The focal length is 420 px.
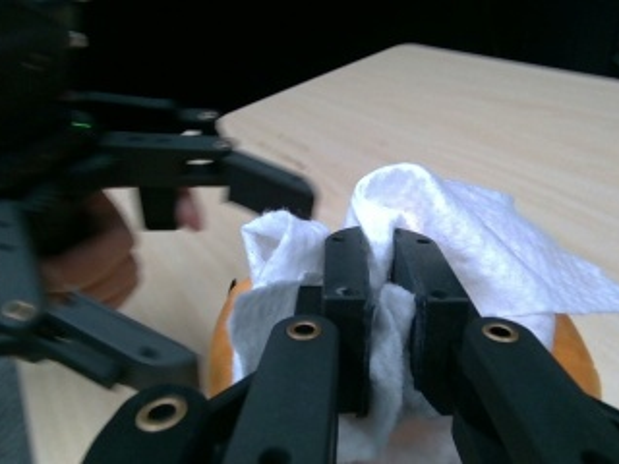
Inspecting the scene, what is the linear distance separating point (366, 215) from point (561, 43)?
5.604 ft

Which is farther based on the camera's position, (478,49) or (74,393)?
(478,49)

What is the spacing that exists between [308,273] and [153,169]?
3.81 inches

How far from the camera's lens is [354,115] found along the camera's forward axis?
487 millimetres

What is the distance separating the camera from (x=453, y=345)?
0.073 m

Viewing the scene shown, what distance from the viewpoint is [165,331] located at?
275 millimetres

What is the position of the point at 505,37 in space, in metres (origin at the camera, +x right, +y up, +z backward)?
(0.714, 0.706, -1.478)

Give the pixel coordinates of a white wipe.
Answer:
[428,232]

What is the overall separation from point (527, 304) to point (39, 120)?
177 millimetres

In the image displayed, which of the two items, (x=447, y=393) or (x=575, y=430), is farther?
(x=447, y=393)

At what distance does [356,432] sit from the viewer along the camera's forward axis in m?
0.079

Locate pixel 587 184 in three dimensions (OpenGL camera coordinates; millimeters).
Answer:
(216, 37, -313)

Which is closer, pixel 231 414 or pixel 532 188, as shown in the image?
pixel 231 414

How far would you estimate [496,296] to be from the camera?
3.92 inches

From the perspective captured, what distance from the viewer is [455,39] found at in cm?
129.4

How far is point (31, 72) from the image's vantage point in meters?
0.153

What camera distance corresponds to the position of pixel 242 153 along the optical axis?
17.5cm

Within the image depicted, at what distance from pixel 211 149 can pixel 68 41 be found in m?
0.064
